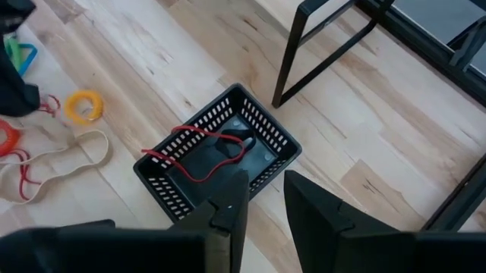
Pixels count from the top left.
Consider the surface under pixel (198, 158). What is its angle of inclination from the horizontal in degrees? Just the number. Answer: 1
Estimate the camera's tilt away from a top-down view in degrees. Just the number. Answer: 15
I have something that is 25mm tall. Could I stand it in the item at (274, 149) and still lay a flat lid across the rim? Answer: yes
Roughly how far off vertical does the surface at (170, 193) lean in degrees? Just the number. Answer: 13
